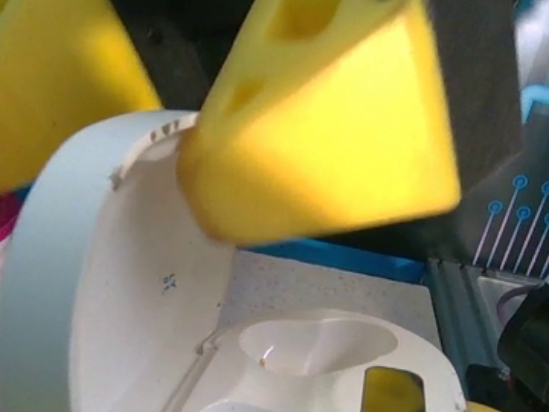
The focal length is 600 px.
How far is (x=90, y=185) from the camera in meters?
0.066

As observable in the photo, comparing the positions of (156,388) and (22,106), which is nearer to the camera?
(156,388)

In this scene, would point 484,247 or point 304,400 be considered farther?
point 484,247

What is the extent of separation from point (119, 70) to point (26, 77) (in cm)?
2.5

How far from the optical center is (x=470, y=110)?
86mm

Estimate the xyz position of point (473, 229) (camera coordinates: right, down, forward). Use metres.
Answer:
(0.251, 0.030, 0.737)

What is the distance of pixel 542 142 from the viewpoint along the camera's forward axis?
26.85 inches

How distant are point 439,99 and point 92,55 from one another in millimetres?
94

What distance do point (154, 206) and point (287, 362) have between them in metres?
0.031

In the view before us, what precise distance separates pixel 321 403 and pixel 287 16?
0.053 metres

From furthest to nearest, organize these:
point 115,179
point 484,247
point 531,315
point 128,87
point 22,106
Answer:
point 484,247, point 531,315, point 128,87, point 22,106, point 115,179

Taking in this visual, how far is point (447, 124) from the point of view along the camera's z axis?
80mm

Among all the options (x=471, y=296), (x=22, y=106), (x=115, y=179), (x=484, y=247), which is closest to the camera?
(x=115, y=179)

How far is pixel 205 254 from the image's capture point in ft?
0.310

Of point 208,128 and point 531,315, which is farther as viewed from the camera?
point 531,315

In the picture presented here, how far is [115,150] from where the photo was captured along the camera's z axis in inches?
2.72

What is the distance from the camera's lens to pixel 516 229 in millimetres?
730

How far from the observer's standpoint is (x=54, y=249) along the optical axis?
6.2cm

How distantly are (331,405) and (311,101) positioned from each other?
0.128 ft

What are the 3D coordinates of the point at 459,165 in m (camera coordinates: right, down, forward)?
(0.027, -0.006, 0.085)

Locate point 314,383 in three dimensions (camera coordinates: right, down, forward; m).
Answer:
(0.006, 0.024, 0.081)

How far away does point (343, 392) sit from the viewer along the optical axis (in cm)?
7.9
